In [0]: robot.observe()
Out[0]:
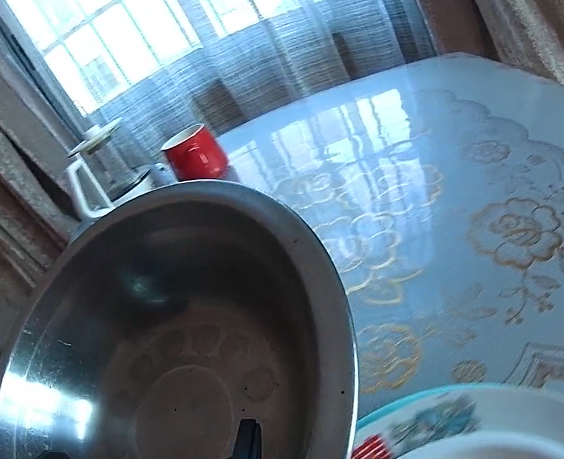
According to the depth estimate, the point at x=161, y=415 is 150 millimeters from the camera.
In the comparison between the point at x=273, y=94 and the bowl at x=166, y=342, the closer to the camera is the bowl at x=166, y=342.
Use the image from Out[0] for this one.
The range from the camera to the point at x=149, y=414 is 153 millimeters.
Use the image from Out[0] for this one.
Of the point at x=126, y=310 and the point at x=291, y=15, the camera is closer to the point at x=126, y=310.
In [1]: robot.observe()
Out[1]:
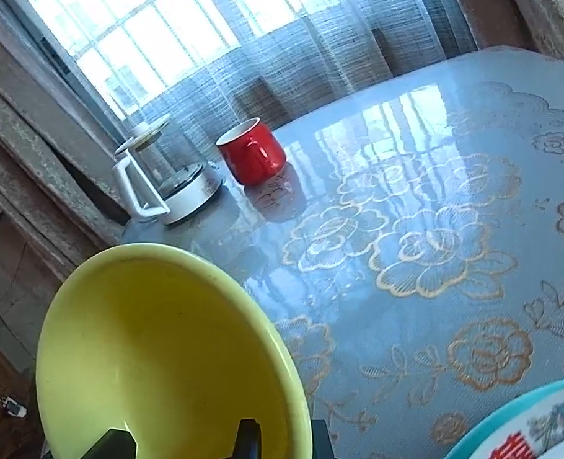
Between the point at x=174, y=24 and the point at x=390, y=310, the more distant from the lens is the point at x=174, y=24.
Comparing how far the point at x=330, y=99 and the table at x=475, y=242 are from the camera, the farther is the point at x=330, y=99.
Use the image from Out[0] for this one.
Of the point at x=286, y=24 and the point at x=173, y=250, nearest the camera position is the point at x=173, y=250.
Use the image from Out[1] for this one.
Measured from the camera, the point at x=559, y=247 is 241 millimeters away.
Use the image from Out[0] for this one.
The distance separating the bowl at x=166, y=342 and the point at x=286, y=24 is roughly 990 millimeters.
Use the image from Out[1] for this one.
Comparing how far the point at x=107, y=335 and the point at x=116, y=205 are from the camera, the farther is the point at x=116, y=205.
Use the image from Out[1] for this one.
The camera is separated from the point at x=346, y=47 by 951 millimeters.
